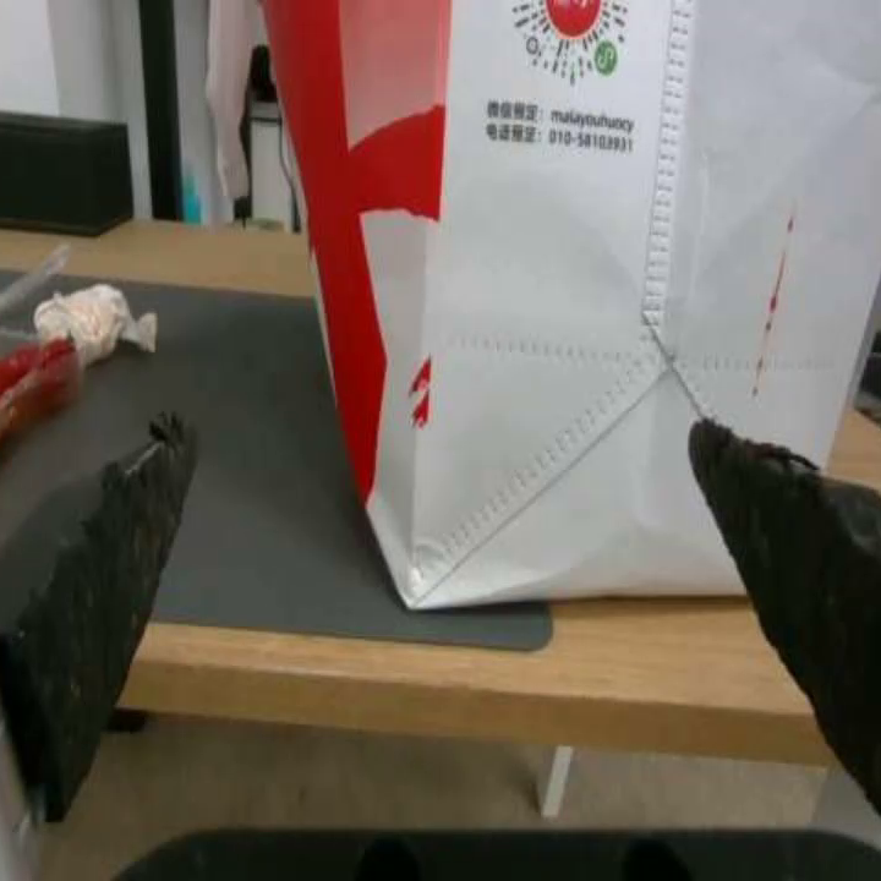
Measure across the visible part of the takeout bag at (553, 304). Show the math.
Real size ≈ 25.5 cm
Edge pixels: (321, 304), (871, 304)
Size in the image = 871 - 321 = 550 px
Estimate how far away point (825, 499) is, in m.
0.09
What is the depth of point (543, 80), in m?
0.23
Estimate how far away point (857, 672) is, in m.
0.08
